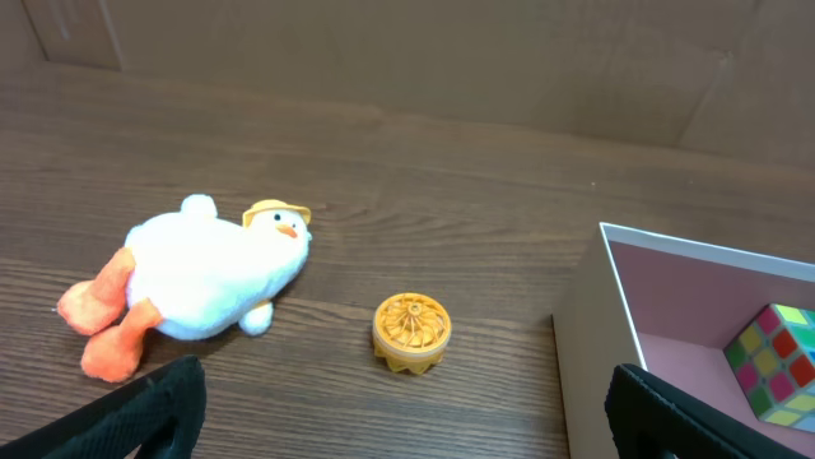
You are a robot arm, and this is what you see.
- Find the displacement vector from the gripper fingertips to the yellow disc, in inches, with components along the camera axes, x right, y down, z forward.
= (0.1, 1.0, 7.1)
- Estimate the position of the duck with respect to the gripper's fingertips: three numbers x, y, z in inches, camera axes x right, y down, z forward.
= (-4.7, -0.5, 5.5)
